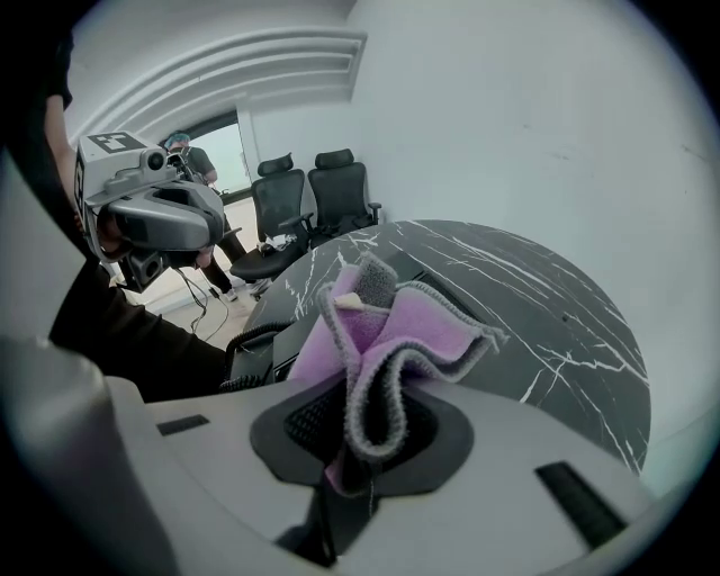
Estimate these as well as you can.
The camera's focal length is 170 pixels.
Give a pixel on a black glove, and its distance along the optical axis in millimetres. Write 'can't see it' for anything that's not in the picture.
can't see it

Can you see the chairs?
Yes.

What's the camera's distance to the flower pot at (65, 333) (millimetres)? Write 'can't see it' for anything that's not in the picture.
can't see it

